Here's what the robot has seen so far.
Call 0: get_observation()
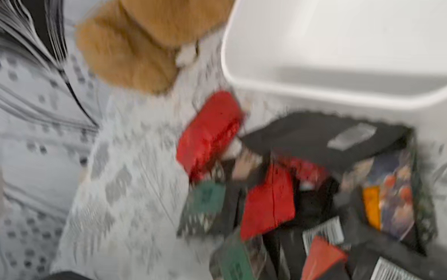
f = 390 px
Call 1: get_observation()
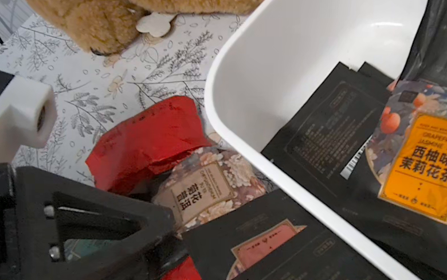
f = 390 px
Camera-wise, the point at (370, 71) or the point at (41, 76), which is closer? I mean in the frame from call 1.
point at (370, 71)

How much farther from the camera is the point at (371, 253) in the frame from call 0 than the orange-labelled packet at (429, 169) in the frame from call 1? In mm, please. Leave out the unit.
58

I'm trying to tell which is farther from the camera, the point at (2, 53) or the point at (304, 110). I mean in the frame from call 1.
point at (2, 53)

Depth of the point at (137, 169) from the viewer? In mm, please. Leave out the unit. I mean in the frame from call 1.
285

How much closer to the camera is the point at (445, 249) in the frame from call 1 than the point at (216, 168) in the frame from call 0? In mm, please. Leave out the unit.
265

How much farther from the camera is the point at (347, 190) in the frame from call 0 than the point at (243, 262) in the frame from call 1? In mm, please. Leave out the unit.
58

